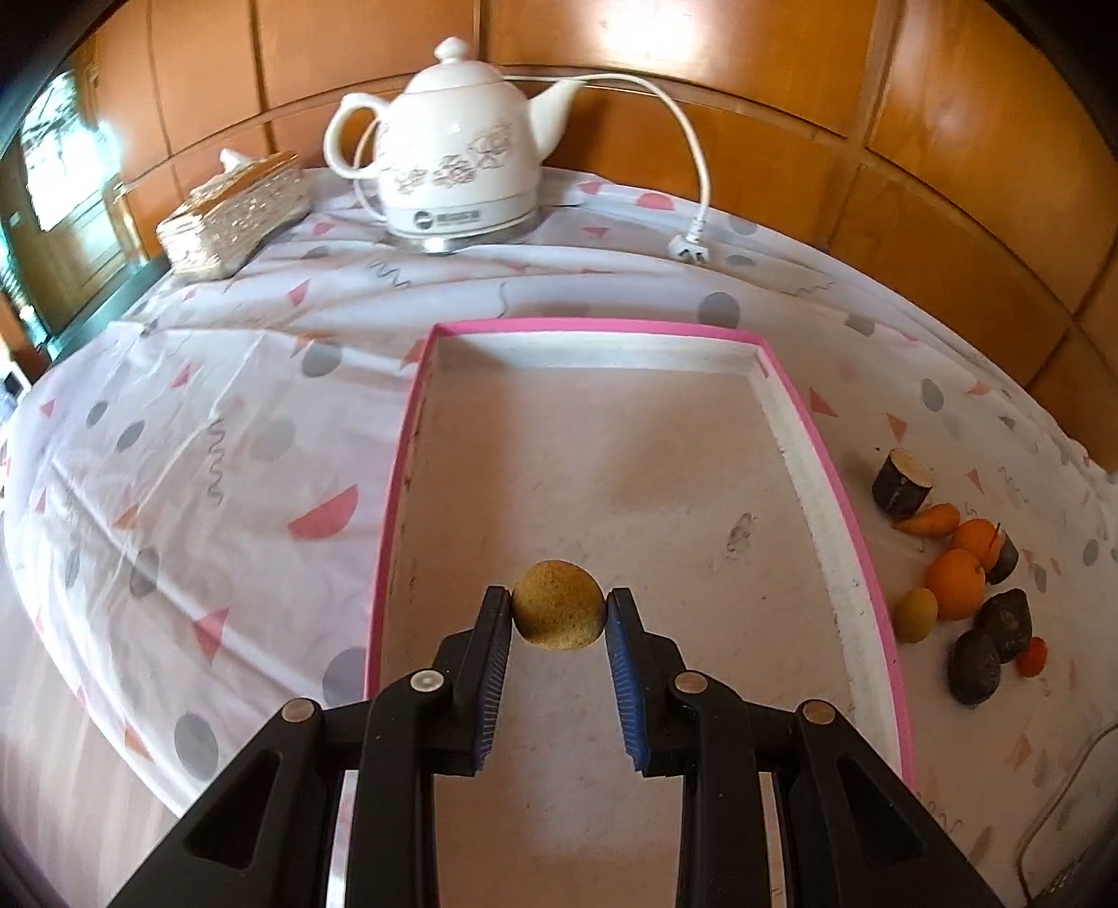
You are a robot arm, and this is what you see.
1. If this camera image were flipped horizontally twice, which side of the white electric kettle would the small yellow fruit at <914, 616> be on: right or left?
right
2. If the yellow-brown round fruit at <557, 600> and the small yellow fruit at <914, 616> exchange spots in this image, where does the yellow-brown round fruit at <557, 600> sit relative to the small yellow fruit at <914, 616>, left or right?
right
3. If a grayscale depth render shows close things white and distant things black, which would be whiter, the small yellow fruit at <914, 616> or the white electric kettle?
the small yellow fruit
